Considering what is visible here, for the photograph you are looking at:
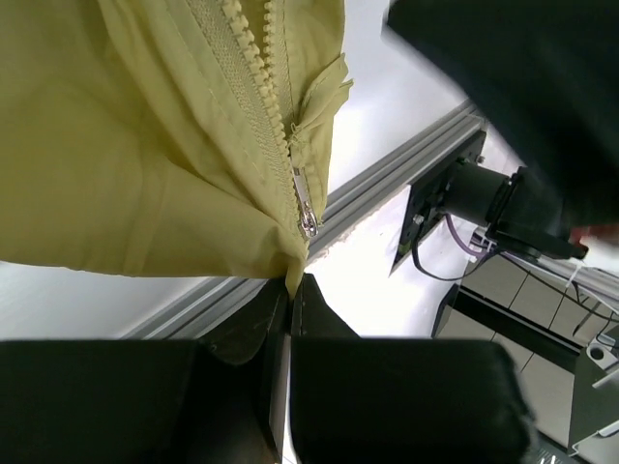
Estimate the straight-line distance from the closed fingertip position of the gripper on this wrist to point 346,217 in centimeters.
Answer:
16.2

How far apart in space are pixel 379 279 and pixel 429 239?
0.132 metres

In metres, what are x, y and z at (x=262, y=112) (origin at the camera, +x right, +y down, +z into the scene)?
(-0.013, -0.035, 0.107)

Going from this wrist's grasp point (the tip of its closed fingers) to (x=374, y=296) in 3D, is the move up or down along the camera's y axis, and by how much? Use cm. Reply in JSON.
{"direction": "down", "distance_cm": 5.3}

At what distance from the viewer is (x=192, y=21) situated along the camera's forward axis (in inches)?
3.71

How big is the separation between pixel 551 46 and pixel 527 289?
3181 millimetres

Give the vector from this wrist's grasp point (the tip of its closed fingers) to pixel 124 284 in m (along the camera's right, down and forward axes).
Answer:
(-0.076, 0.005, 0.019)

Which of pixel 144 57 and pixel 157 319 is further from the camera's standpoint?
pixel 157 319

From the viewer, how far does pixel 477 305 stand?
290.7cm

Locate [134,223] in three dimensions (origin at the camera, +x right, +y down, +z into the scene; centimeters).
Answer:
(-5.0, -0.3, 10.9)

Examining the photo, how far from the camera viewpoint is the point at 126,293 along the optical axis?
0.170 metres

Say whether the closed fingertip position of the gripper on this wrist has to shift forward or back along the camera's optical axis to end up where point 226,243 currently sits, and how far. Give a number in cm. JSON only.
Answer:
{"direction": "back", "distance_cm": 3.4}

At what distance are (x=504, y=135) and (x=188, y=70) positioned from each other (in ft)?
0.320

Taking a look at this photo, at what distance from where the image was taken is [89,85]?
10.6 centimetres

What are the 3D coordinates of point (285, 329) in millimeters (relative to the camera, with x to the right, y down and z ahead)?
(-6, 24, 96)

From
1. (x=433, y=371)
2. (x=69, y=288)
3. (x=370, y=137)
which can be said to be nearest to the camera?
(x=433, y=371)

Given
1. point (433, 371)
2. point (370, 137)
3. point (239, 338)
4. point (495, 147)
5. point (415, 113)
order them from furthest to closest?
point (495, 147) > point (415, 113) > point (370, 137) > point (239, 338) > point (433, 371)

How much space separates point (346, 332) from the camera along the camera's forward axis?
8.7 cm

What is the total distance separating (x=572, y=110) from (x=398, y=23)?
52 millimetres

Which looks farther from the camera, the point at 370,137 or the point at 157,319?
the point at 370,137

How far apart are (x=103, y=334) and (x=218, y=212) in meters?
0.102

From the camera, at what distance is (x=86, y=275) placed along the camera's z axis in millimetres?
152

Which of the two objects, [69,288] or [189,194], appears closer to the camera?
[189,194]

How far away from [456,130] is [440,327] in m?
0.552

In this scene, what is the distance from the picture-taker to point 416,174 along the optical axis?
36.9cm

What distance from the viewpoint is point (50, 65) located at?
10.0cm

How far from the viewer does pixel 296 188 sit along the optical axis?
12.4cm
